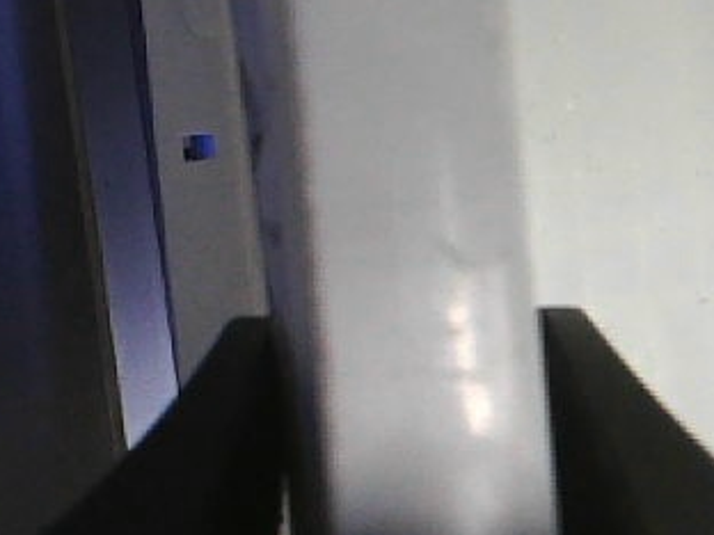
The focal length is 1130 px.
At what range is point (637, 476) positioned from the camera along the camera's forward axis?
0.292 feet

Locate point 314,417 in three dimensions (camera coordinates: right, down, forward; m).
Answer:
(-0.003, 0.012, 0.094)

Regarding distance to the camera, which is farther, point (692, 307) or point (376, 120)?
point (692, 307)

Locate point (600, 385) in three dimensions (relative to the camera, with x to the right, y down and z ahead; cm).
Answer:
(2.2, 1.0, 10.4)

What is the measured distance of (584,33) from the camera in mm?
305

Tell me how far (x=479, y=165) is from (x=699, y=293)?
24.3 cm

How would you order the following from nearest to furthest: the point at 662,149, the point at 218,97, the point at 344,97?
the point at 344,97 → the point at 218,97 → the point at 662,149

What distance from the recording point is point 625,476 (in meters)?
0.089

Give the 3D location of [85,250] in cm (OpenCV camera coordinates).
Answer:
(-7.4, -0.5, 31.5)

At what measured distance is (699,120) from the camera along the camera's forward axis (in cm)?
31.3

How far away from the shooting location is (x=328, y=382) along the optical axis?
3.56 inches

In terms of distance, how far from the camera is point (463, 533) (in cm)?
9.0

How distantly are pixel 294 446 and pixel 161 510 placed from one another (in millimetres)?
20

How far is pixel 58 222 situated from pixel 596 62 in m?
0.154

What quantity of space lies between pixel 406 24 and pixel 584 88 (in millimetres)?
228

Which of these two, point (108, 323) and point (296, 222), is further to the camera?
point (108, 323)

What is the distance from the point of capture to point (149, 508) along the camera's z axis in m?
0.086

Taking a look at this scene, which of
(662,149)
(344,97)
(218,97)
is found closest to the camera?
(344,97)

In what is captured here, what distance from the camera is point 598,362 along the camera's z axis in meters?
0.109

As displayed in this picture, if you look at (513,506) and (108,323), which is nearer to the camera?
(513,506)

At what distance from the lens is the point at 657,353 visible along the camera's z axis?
1.041 ft

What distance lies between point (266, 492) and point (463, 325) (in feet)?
0.082

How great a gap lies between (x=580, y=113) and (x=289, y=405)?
0.721 ft
